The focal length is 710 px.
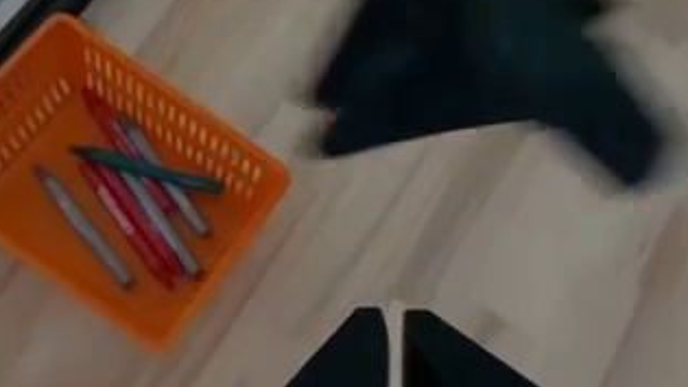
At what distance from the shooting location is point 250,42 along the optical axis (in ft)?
1.475

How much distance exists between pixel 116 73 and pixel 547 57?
0.938 feet

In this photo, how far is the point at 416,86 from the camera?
0.232m

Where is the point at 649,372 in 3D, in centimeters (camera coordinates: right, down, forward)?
(18.9, 11.1, 43.1)

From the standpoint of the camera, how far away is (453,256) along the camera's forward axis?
43.1 cm

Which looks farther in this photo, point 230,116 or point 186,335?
point 230,116

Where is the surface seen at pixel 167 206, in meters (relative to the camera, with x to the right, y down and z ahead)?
(-0.101, 0.008, 0.402)

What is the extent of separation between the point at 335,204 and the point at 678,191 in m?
0.235

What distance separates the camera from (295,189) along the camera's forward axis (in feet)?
1.394

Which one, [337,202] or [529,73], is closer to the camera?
[529,73]

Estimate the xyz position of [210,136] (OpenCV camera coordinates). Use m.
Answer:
(-0.071, -0.030, 0.379)

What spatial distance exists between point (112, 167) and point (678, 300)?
1.177 feet

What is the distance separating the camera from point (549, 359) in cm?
42.2

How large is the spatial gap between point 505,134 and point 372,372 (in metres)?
0.399

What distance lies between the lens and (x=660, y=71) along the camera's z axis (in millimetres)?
504

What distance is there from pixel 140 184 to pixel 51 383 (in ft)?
0.384

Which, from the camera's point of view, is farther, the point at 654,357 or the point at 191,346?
the point at 654,357

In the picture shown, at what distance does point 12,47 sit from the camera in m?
0.405

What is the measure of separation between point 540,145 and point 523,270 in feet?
0.282

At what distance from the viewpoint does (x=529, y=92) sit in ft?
0.509

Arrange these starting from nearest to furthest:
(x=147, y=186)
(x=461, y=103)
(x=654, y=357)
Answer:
(x=461, y=103) → (x=147, y=186) → (x=654, y=357)

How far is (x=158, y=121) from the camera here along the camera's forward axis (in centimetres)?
39.8

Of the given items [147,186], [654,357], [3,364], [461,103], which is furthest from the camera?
[654,357]
